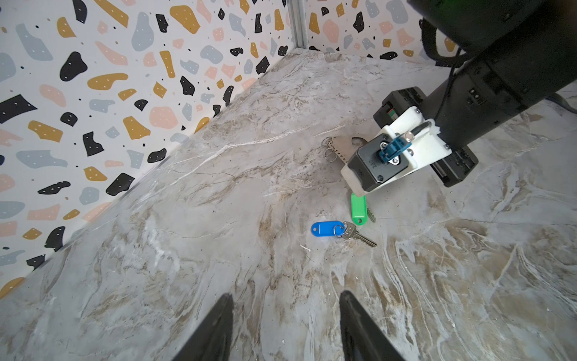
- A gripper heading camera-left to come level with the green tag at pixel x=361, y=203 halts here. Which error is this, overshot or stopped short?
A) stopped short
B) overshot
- B)
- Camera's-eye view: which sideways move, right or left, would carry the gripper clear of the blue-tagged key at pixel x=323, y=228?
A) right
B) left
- B)
